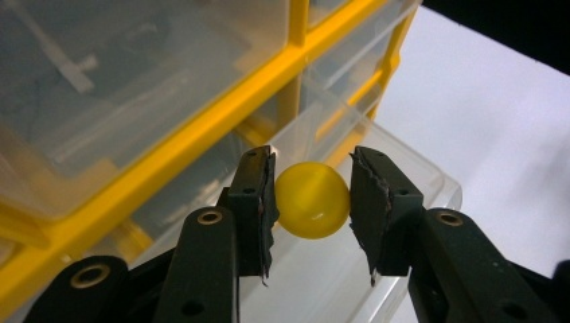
Give me the width of the yellow ball, please. [cm]
Best guess: 2.2 cm.
Depth of the yellow ball from the viewer? [cm]
Estimated at 8.9 cm.
camera to the organizer seen at <127, 128> distance pls
[cm]
The camera is 9.1 cm from the organizer seen at <127, 128>.
